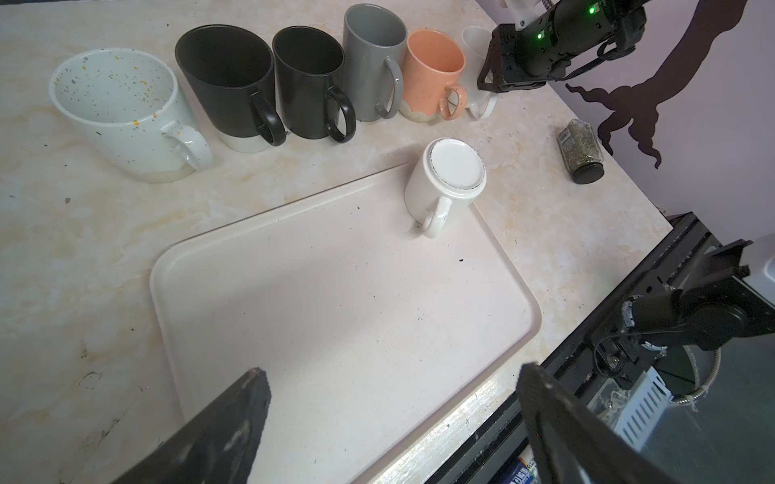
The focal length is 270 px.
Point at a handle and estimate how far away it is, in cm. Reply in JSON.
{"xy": [391, 64], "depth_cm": 33.2}
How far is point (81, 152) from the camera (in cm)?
30.0
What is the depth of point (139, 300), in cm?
25.9
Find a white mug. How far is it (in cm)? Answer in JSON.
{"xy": [448, 178], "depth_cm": 30.5}
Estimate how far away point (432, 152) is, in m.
0.314
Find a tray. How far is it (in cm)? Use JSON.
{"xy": [378, 318], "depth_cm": 30.6}
